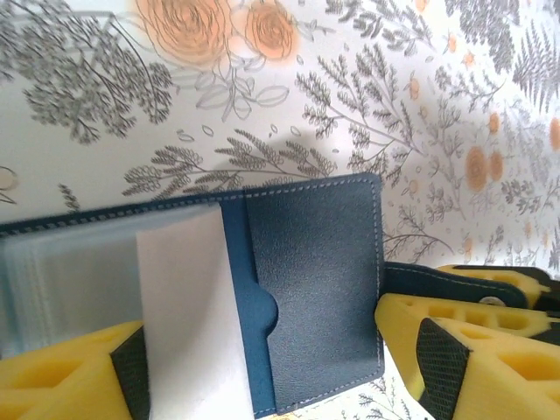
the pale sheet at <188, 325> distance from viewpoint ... 11.9 cm
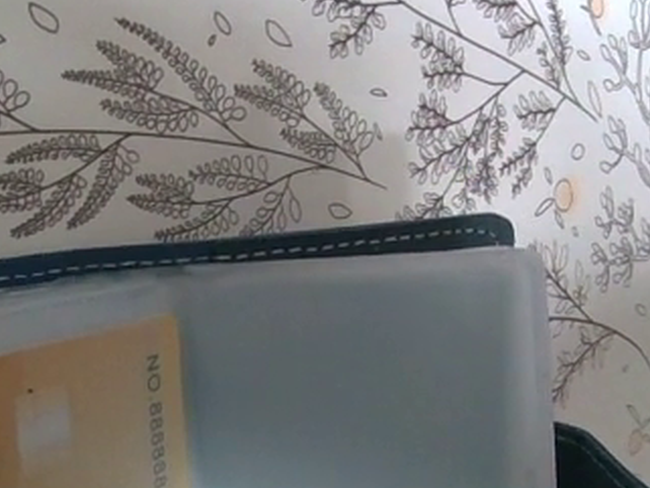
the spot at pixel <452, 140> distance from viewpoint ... 19.0 cm
